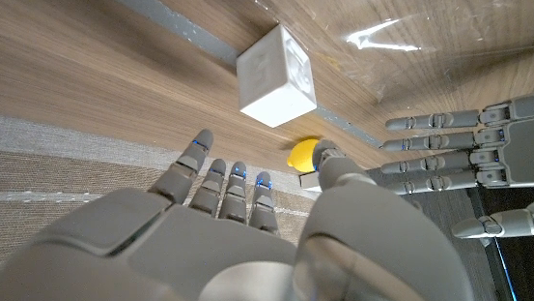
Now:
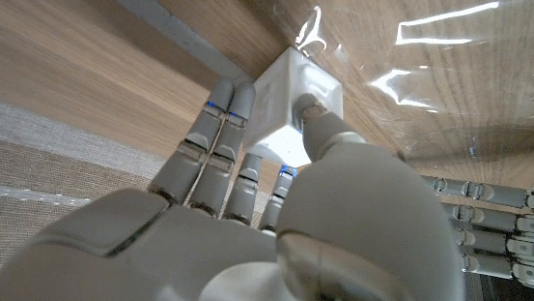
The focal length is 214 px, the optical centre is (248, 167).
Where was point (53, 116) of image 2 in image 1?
[68, 125]
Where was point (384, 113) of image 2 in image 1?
[352, 63]
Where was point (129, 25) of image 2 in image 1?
[139, 26]
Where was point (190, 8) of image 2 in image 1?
[187, 3]
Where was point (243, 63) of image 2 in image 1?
[233, 41]
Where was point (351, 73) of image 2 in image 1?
[319, 33]
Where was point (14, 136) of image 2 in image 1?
[38, 149]
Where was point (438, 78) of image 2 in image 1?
[387, 26]
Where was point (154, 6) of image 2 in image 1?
[158, 7]
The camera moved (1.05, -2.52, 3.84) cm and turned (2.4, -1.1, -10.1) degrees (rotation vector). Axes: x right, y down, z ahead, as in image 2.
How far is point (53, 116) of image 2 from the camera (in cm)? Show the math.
In image 1: (68, 125)
Lens distortion: small
With the camera's turn undone = (68, 125) rotated by (-2.4, 1.1, 10.1) degrees = (86, 105)
Parallax in x = 86 − 53 = 33 px
Pixels from centre = 86 − 248 = -162 px
Depth = (focal length × move right − pixels from centre × move ahead) / parallax = (214 × 1.05 − (-162) × 3.84) / 33 = (224.7 − (-622.08)) / 33 = 846.78 / 33 = 25.7 cm
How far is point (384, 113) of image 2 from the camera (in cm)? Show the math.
In image 1: (352, 63)
Lens distortion: small, but non-square pixels can throw off triangulation
Estimated depth ≈ 18.1 cm
